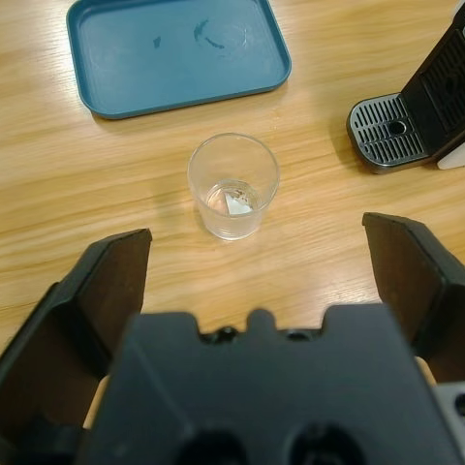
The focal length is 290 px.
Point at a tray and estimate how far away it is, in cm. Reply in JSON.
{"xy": [147, 55], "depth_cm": 33.2}
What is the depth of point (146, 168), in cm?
30.5
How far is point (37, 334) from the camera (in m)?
0.067
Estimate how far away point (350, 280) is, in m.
0.301
